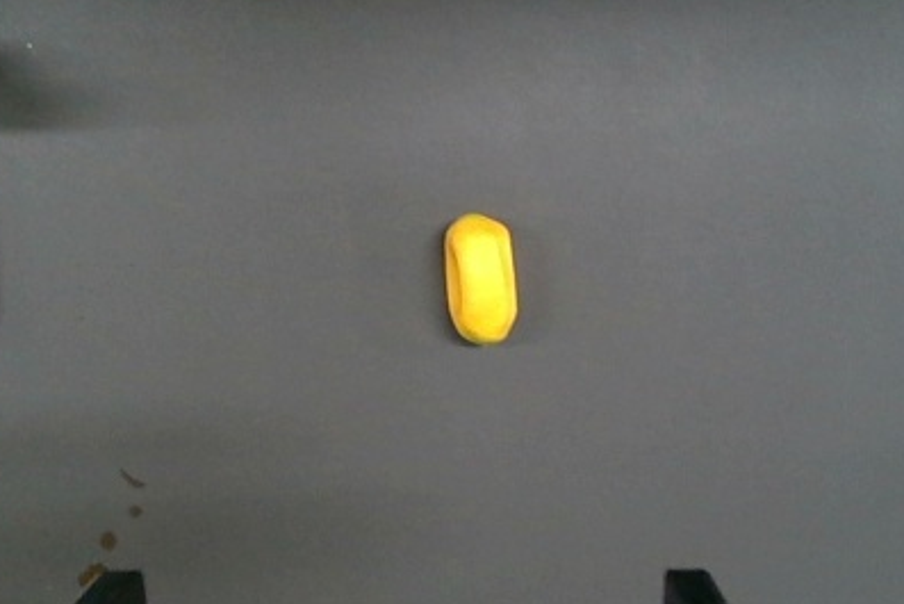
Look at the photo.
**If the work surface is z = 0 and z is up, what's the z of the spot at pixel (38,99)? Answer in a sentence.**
It's 0 millimeters up.

